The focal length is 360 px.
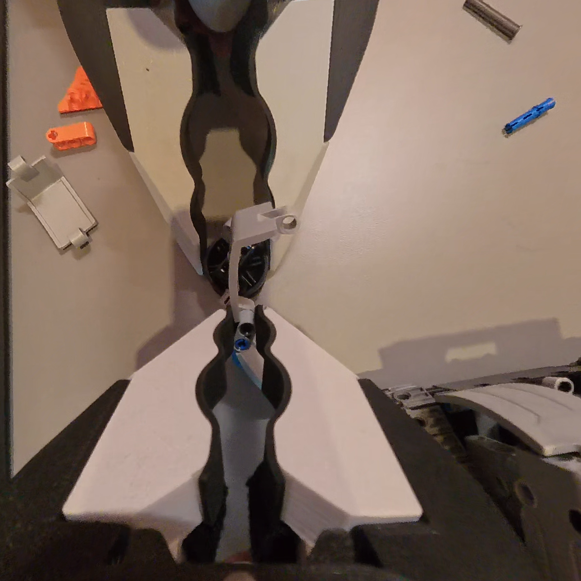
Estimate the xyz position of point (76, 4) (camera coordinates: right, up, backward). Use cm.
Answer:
(-6.5, 8.4, -11.5)

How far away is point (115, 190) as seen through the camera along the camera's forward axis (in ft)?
0.632

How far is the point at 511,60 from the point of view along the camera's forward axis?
22.5cm

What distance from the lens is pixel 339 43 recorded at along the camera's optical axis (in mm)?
134

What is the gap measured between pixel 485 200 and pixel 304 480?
0.191 meters

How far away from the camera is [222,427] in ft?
0.581

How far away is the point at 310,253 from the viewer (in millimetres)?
198

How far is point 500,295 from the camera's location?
20.3 cm

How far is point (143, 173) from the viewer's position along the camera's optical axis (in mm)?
146

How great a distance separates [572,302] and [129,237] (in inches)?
9.07

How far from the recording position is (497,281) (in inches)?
8.04

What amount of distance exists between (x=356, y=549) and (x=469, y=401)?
0.079 meters

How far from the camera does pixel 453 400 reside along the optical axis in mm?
130

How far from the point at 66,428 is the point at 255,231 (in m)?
0.081

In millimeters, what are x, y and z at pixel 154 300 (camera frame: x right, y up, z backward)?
(-73, -6, -185)

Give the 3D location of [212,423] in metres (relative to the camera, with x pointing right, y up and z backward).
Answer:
(-0.018, -0.030, -0.076)
